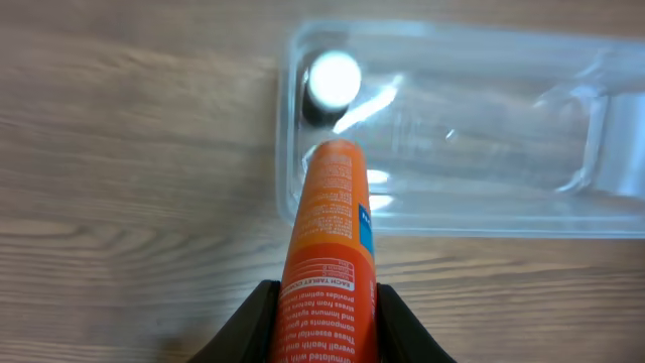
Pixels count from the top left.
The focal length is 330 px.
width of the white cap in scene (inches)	1.1
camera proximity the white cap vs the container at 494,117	white cap
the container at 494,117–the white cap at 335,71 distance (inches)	8.0
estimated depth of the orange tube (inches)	2.8
